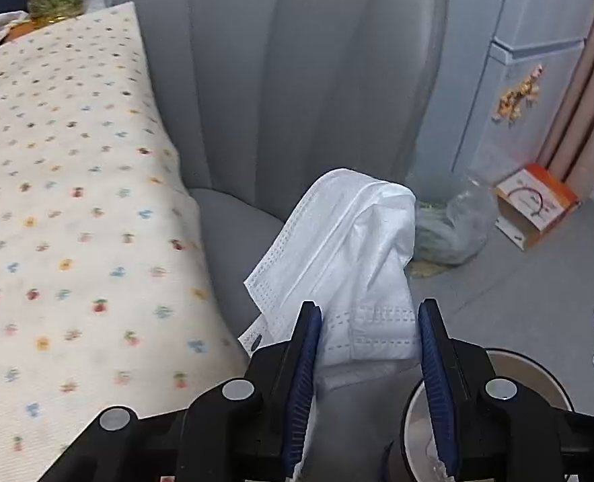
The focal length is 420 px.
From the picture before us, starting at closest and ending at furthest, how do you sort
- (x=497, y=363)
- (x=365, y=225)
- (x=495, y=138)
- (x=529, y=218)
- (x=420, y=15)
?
1. (x=365, y=225)
2. (x=420, y=15)
3. (x=497, y=363)
4. (x=495, y=138)
5. (x=529, y=218)

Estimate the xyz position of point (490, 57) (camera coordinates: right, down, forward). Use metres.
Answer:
(0.421, -0.410, 0.784)

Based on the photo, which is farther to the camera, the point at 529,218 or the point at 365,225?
the point at 529,218

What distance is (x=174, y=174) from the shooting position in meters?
0.28

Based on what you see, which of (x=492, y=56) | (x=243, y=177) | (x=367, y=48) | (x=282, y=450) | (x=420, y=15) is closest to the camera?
(x=282, y=450)

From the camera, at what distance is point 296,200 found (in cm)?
57.4

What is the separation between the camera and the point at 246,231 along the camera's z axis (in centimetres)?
60.0

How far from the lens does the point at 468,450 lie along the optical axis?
6.3 cm

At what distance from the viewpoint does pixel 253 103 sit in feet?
1.76

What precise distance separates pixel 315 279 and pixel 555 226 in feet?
4.25

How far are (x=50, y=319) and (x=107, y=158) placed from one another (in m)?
0.12

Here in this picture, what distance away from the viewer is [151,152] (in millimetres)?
267

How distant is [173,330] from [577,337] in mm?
1119

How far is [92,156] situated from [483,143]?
92.5cm

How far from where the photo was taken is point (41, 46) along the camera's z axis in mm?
379

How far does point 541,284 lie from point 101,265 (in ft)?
3.80

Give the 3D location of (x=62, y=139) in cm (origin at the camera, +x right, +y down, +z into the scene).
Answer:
(-17.9, -7.1, 26.9)

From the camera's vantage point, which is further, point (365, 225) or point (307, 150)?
point (307, 150)

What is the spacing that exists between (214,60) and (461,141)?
2.303ft

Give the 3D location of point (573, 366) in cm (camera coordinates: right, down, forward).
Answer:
(70.2, 34.9, 86.9)

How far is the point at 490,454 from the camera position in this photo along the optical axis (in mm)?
62

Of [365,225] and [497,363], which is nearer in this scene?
[365,225]

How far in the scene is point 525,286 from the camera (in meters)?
1.03
